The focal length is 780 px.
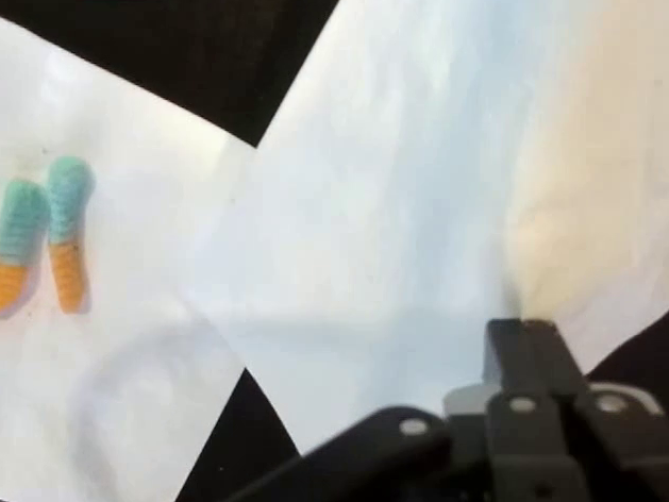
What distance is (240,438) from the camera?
310mm

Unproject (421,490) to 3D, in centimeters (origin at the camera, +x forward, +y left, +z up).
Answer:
(11.4, -1.3, -3.6)

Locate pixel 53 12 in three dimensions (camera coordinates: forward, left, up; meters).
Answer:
(0.268, 0.092, 0.079)

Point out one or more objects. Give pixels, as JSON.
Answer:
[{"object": "white tissue", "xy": [403, 213]}]

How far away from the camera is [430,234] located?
0.174 m

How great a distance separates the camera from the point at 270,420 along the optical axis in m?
0.309

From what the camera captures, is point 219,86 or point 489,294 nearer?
point 489,294

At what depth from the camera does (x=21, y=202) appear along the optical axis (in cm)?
27.8

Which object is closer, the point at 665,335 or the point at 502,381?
the point at 502,381

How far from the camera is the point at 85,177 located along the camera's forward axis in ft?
0.919

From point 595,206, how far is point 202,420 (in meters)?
0.195

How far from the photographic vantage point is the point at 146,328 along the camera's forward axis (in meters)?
0.295

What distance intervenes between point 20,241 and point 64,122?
0.044 metres

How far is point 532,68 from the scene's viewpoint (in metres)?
0.158

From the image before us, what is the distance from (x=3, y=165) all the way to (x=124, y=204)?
0.137 feet

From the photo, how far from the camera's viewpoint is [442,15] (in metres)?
0.171

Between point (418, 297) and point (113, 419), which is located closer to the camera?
point (418, 297)

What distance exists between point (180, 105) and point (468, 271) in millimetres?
146
